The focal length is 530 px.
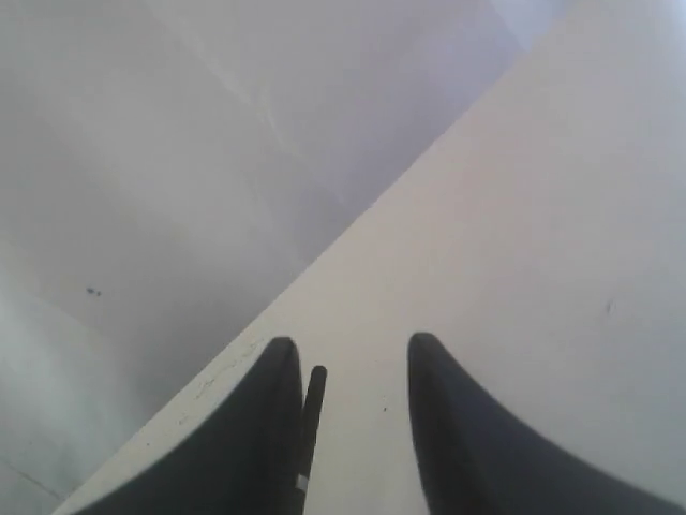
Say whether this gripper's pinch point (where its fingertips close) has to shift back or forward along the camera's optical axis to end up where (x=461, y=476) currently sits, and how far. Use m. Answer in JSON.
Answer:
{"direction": "back", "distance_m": 0.052}

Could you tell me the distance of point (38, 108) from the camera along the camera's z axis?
424 mm

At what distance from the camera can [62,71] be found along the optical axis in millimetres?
422

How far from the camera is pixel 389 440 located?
0.883 ft

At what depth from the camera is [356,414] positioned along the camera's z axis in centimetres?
29.7

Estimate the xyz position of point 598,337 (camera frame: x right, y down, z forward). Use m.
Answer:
(0.112, 0.045, 0.233)

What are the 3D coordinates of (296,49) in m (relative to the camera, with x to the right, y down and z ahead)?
(-0.041, -0.167, 0.478)

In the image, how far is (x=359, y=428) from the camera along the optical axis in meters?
0.289

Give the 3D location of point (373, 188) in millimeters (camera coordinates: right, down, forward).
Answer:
(33, -49, 546)

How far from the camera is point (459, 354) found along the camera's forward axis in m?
0.278

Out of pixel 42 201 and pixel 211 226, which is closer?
pixel 42 201

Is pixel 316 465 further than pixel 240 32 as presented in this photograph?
No

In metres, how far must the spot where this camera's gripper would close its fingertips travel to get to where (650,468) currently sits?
0.134

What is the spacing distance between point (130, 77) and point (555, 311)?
372 mm

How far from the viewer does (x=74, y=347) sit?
491 mm

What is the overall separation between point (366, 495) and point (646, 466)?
12.6 centimetres

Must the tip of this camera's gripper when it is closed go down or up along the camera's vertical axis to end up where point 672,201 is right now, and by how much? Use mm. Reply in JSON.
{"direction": "up", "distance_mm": 50}

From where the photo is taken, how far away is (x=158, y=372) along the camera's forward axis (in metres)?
0.523

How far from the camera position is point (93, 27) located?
1.377 feet

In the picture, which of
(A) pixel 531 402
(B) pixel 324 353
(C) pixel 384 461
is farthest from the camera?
(B) pixel 324 353

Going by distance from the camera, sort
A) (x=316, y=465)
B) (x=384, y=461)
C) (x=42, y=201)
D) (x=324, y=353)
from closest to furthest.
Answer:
(x=384, y=461) < (x=316, y=465) < (x=324, y=353) < (x=42, y=201)

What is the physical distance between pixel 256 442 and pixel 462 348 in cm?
21.8

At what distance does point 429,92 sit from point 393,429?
0.365 metres

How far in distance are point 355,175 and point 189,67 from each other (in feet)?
0.608

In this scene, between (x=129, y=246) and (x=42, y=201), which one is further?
(x=129, y=246)

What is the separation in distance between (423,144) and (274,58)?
17.7 cm

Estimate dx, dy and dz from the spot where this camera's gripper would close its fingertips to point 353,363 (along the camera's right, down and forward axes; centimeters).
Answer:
(0.6, 4.6, 20.9)
